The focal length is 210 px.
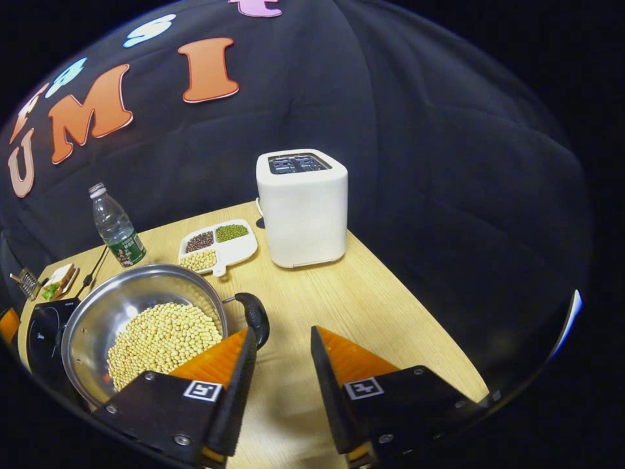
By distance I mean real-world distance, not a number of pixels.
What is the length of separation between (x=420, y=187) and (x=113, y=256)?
91.5cm

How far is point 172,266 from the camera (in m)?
0.226

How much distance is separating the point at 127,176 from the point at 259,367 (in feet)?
2.102

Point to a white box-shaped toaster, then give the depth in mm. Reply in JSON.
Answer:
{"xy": [305, 208], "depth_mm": 253}

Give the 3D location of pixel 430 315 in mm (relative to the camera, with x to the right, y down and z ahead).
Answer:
(154, 112, 214)

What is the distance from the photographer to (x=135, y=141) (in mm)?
366

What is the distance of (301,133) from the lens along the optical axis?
577 mm

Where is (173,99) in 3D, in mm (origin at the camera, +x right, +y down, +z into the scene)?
(-358, -438, 359)

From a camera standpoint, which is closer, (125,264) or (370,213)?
(125,264)

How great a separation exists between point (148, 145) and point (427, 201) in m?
0.853

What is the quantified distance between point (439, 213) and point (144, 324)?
75.7 centimetres

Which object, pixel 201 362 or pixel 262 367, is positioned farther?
pixel 262 367

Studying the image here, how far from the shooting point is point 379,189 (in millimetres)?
718

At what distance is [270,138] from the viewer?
1.813ft

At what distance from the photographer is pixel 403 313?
0.224 m

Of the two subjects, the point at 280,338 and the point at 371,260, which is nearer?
the point at 280,338

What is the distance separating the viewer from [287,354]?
0.617ft

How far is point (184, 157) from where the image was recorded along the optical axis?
0.470 m
